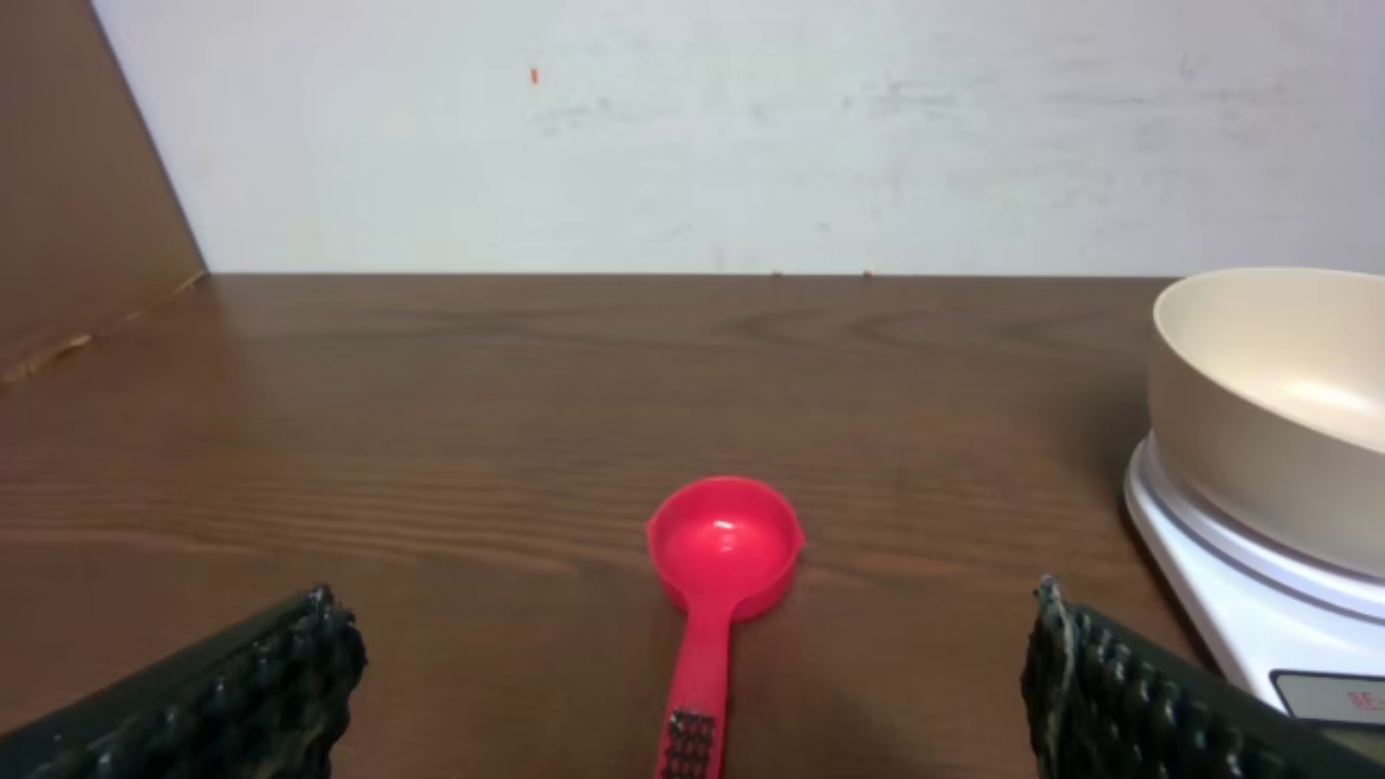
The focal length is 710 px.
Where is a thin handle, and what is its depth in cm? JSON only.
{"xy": [695, 717], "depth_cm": 24.4}
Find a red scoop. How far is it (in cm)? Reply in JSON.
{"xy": [723, 529], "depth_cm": 32.0}
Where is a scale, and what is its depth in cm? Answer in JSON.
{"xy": [1286, 613], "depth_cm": 26.1}
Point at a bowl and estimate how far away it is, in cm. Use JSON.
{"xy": [1267, 368], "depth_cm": 34.3}
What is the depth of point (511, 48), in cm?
54.1
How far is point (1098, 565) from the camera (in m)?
0.315
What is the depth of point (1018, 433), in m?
0.402
